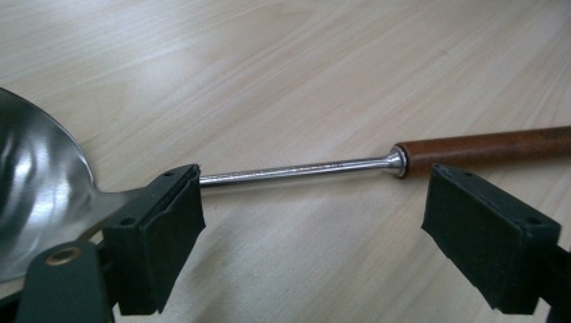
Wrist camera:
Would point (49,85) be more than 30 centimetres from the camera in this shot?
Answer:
no
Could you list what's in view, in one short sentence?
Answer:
A metal ladle with a brown handle lies on a light wood-grain surface between two dark gripper fingers.
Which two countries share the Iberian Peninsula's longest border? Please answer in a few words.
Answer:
Spain and Portugal.
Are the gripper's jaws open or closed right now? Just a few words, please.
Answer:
They are open.
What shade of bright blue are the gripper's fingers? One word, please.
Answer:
Black.
